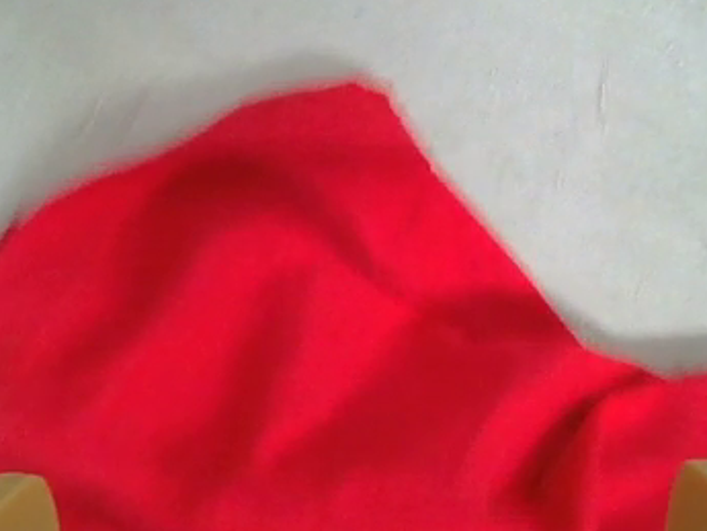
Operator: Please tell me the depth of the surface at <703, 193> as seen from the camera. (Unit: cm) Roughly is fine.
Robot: 28 centimetres
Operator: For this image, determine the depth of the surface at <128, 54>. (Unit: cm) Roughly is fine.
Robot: 20 centimetres
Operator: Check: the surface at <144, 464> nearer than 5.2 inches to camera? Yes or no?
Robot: no
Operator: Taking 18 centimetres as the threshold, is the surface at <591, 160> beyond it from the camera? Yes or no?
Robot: yes
